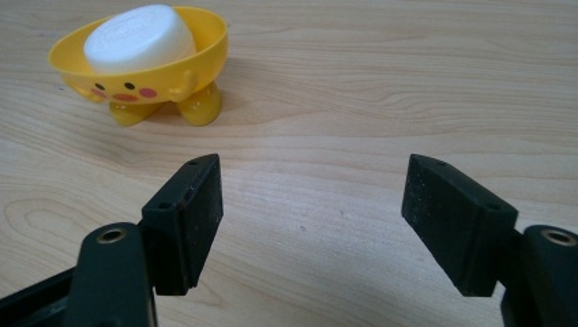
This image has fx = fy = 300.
> Any soap dish in view? Answer in JSON.
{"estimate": true}
> Along the viewing direction, how far away is pixel (232, 262) in metres? Answer in JSON.
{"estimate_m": 0.154}
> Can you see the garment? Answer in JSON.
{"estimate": false}
> Could you estimate how far pixel (346, 139) is from the camera in metres? Answer in JSON.
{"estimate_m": 0.188}
